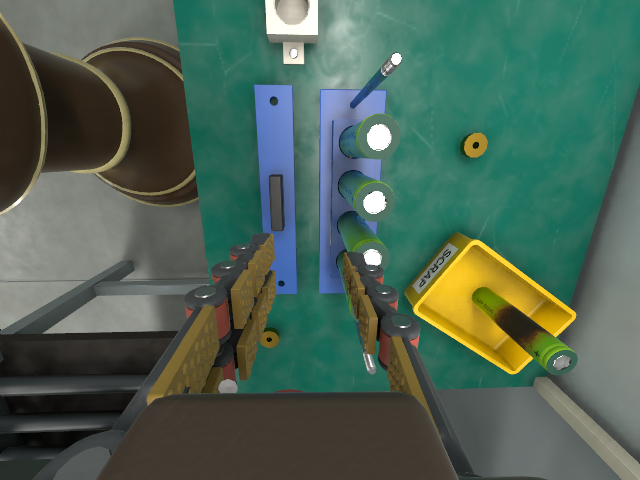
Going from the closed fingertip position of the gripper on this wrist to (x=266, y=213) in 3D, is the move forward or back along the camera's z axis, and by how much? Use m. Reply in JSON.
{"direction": "forward", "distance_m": 0.195}

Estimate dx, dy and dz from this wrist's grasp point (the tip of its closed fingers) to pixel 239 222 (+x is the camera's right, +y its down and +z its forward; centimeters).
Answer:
(-10.3, -4.7, 20.9)

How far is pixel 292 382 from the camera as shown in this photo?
463 mm

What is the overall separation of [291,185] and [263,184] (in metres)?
0.036

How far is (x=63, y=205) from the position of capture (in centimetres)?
113.9

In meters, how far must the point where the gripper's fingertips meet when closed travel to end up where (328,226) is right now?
0.212

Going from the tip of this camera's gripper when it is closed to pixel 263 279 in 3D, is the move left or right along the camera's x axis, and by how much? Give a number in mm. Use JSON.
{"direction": "left", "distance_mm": 24}

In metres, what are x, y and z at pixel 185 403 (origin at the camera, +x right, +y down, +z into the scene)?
(-0.014, 0.017, 0.029)

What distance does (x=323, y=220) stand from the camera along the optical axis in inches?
14.65

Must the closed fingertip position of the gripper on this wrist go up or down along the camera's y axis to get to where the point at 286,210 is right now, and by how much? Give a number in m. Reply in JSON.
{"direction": "up", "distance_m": 0.062}

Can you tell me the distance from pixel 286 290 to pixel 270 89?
259 mm

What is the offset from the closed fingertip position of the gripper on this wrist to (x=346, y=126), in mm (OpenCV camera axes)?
(37, -153, 150)

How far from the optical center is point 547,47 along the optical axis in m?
0.327

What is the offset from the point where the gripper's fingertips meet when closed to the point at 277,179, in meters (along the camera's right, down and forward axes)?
(-0.044, -0.095, 0.161)

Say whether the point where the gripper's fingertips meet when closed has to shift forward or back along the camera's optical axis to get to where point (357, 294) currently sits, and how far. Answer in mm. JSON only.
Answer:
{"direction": "back", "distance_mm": 31}

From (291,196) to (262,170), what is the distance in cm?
4.8

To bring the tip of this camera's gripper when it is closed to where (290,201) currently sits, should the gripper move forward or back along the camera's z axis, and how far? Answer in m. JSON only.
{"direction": "forward", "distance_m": 0.191}

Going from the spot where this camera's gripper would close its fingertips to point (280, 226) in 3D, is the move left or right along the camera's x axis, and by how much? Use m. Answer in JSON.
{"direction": "left", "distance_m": 0.043}

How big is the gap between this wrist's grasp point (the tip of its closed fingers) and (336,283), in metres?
0.240

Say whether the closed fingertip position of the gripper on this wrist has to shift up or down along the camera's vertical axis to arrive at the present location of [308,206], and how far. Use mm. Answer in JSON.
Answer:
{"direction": "up", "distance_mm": 68}
